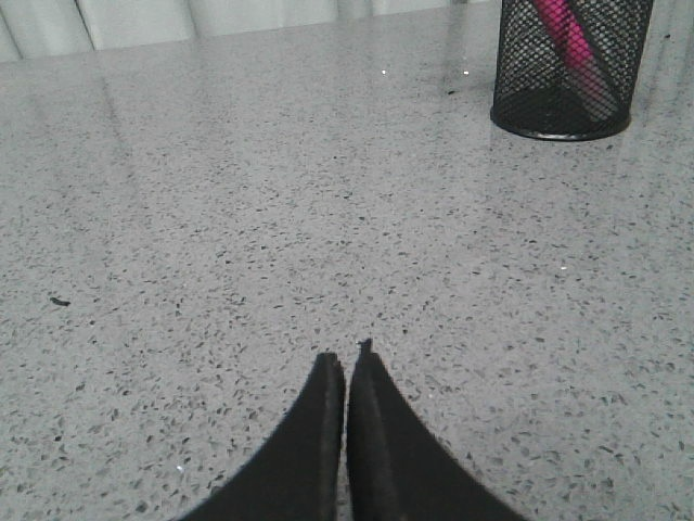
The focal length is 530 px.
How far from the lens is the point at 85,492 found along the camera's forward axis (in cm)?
14.3

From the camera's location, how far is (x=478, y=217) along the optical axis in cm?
24.1

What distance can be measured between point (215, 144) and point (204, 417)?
212 millimetres

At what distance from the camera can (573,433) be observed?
146mm

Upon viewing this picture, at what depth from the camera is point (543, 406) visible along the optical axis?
0.154 m

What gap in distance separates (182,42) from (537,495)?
559mm

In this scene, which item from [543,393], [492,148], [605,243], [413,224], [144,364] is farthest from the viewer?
[492,148]

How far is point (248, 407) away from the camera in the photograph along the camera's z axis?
0.162 meters

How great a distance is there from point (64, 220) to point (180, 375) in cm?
13.8

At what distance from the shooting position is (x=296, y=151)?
1.045 ft

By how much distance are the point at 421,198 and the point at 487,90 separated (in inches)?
6.38

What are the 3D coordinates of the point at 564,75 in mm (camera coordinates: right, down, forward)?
(115, -86, 285)

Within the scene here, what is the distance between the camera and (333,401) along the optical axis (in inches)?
3.53

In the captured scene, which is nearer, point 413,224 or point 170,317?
point 170,317

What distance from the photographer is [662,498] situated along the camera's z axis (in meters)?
0.130

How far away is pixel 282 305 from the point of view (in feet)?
0.657

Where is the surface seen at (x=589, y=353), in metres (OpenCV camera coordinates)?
(0.076, 0.037, 0.169)

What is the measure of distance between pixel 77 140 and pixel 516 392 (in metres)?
0.326

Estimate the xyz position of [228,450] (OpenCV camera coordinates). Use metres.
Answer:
(-0.034, 0.060, 0.151)

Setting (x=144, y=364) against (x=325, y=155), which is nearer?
(x=144, y=364)

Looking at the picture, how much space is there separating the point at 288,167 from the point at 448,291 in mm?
136

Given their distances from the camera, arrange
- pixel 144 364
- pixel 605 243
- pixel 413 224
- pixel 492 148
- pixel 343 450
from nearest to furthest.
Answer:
1. pixel 343 450
2. pixel 144 364
3. pixel 605 243
4. pixel 413 224
5. pixel 492 148

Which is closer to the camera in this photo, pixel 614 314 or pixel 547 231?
pixel 614 314
